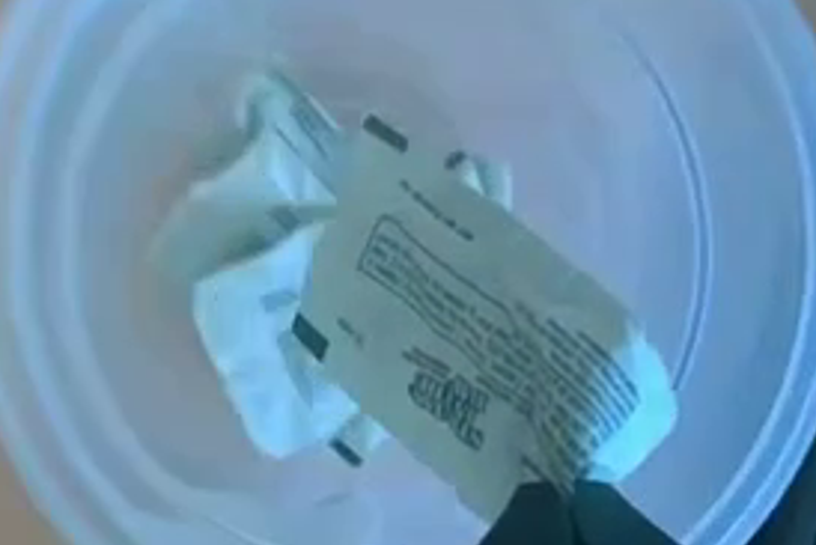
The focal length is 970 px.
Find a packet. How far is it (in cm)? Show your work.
Position in the image: (472, 352)
Edge pixels: (382, 424), (547, 244)
Span in pixels = √((547 − 382)² + (424 − 244)²) = 244 px
Actual span ≈ 3.1 cm
Depth = focal length × actual span ÷ span in pixels = 970 × 3.1 ÷ 244 = 12.3 cm
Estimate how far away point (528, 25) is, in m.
0.20
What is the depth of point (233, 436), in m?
0.19
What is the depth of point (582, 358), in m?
0.11
